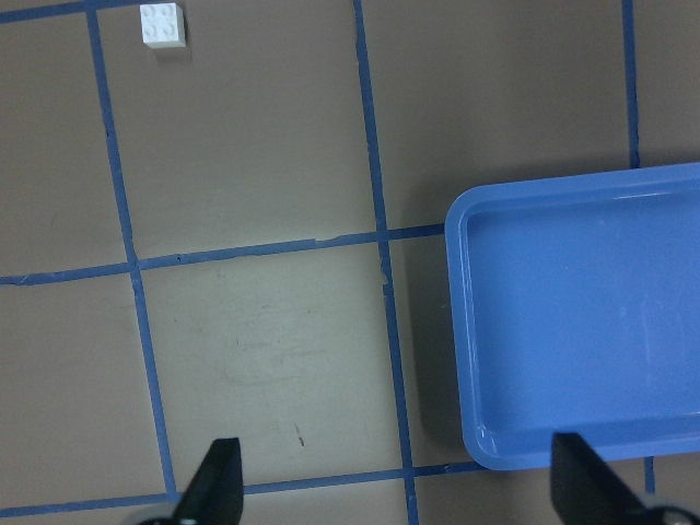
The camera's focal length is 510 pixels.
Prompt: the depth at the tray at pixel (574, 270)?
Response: 19.0 in

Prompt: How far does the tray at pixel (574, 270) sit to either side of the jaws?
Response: Right: 7.7 in

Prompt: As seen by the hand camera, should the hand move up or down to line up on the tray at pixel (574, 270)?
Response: Up

